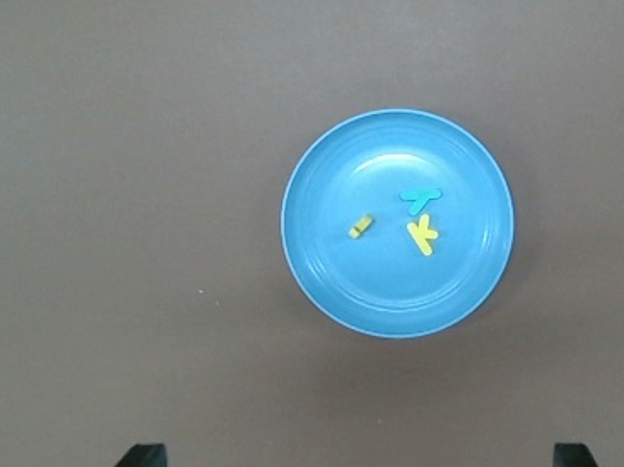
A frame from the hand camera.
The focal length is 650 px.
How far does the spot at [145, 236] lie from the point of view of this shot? About 23.9 inches.
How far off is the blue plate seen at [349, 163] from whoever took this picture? Estimated at 22.2 inches.
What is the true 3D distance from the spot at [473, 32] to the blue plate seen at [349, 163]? 6.1 inches or so.
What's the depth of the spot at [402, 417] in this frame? 23.6 inches, roughly.
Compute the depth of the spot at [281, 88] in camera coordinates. I'd estimate 22.4 inches.
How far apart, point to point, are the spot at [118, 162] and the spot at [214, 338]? Somewhere around 7.0 inches.
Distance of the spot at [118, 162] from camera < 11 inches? No.
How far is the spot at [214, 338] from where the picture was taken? 24.1 inches.
